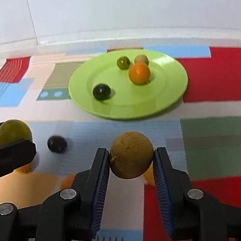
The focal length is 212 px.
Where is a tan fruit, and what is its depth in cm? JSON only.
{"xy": [131, 154], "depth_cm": 10.9}
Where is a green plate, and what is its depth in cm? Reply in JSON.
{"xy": [162, 100], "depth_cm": 33.8}
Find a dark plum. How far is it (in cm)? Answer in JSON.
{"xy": [56, 143], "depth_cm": 27.2}
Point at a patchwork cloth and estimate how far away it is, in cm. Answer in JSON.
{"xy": [231, 73], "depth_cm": 40.9}
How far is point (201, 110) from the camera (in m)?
0.334
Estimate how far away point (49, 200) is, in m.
0.070
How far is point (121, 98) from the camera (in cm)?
36.4
